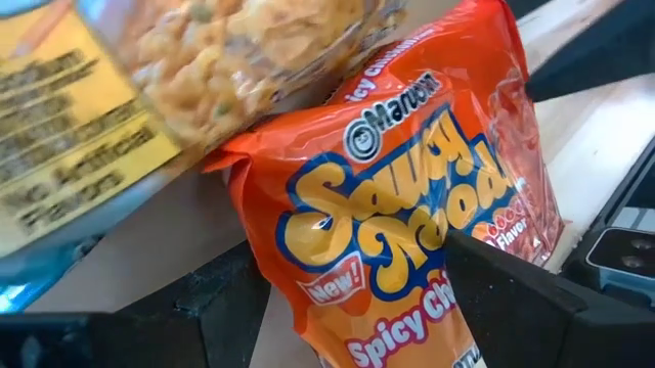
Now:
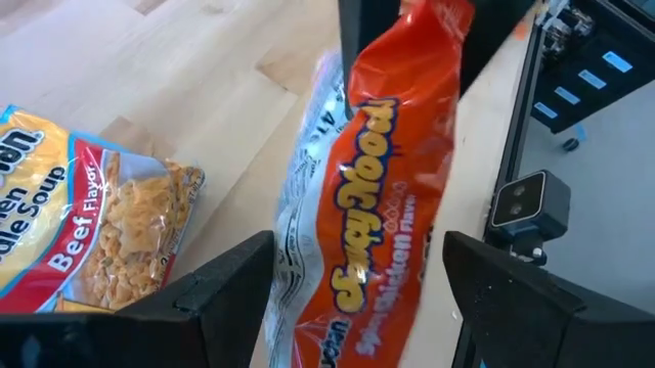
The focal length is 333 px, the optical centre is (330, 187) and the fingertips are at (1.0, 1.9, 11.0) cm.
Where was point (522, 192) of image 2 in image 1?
[645, 248]
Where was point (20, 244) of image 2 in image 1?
out of view
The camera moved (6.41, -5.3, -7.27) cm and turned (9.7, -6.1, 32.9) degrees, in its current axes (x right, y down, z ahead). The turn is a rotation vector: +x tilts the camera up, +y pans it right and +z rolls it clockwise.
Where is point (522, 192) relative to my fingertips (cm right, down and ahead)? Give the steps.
Match in image 1: (645, 248)
Lens distortion: small
Without the rotation = (645, 248) rotated by (-9.7, 6.1, -32.9) degrees = (714, 99)
Disparity in x = 714 - 522 = 192 px
Pixels from centre = 714 - 330 = 384 px
Depth = (focal length × move right - pixels from centre × move ahead) / disparity = (333 × 6.41 - 384 × (-7.27)) / 192 = (2134.53 - (-2791.68)) / 192 = 4926.21 / 192 = 25.7 cm
Right of the camera = (x - centre x) × depth / focal length = (522 - 330) × 25.7 / 333 = 14.8 cm
Down from the camera = (y - centre y) × depth / focal length = (192 - 187) × 25.7 / 333 = 0.4 cm
Offset = (right, down, depth) - fingertips = (14.8, 0.4, 25.7) - (1.0, 1.9, 11.0) = (13.8, -1.5, 14.7) cm
Would the fingertips close on that exact spot? no
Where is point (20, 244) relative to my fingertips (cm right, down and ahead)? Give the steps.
Match in image 1: out of view, so can't triangulate
Estimated depth ≈ 14.9 cm
Right of the camera = (x - centre x) × depth / focal length = (20 - 330) × 14.9 / 333 = -13.9 cm
Down from the camera = (y - centre y) × depth / focal length = (244 - 187) × 14.9 / 333 = 2.6 cm
Offset = (right, down, depth) - fingertips = (-13.9, 2.6, 14.9) - (1.0, 1.9, 11.0) = (-14.9, 0.7, 3.9) cm
Would the fingertips close on that exact spot? no
